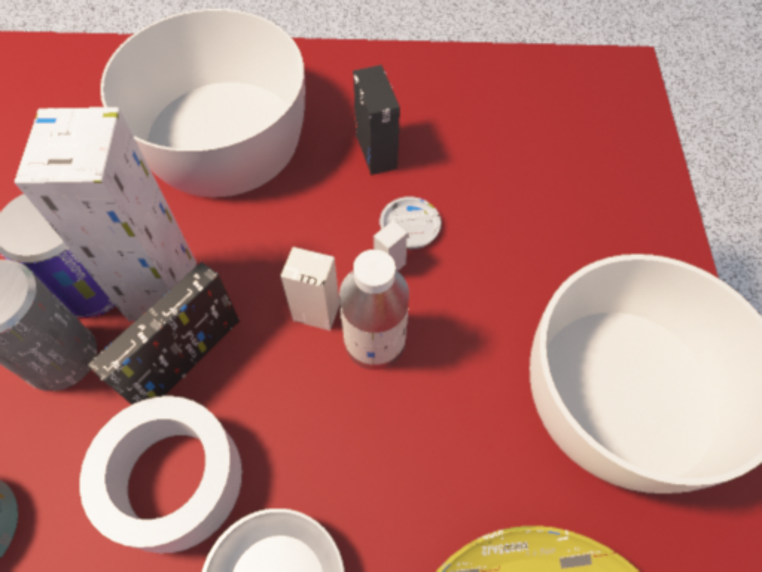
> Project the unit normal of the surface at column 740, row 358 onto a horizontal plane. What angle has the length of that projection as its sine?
82°
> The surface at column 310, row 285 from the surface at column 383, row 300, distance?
3 inches
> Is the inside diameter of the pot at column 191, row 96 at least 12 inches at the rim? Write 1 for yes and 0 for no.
0
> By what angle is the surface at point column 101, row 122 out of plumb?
90°
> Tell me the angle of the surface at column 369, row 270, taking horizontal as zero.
0°
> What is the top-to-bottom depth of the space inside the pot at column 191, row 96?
3 inches
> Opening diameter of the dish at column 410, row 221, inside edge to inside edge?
2 inches
